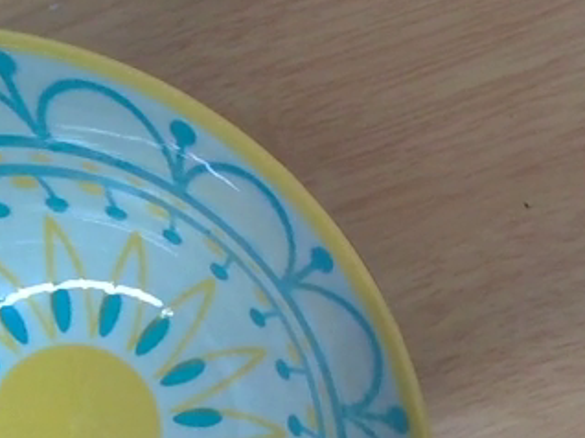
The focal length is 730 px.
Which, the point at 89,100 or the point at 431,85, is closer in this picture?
the point at 89,100

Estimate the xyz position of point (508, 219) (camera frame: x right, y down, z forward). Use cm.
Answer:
(5.2, 0.0, 17.0)

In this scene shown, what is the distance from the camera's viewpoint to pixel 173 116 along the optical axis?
0.092 m

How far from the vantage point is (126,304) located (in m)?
0.127

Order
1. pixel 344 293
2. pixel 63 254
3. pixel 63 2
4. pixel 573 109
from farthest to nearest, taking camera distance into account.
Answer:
pixel 63 2
pixel 573 109
pixel 63 254
pixel 344 293

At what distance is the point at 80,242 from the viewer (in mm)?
123

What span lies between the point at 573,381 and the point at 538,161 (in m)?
0.054

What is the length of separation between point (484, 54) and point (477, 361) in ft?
0.243

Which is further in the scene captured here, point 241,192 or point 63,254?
point 63,254

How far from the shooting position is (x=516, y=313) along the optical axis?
0.168 metres

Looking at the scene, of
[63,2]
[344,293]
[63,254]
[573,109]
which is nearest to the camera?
[344,293]

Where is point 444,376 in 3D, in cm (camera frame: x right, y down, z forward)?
(3.7, 3.8, 17.0)

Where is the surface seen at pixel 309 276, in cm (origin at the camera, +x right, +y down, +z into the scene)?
(0.2, 0.8, 9.4)

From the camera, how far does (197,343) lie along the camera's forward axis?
4.95 inches

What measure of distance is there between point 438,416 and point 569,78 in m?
0.088

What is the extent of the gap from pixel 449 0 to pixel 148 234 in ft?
0.326

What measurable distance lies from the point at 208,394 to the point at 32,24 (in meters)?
0.112

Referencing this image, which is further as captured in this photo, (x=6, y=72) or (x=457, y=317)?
(x=457, y=317)

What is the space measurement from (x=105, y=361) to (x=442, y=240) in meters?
0.082

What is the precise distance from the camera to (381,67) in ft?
0.579

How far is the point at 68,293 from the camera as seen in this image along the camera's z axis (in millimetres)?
128

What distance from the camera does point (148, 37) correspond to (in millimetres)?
186

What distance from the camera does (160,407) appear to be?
131mm
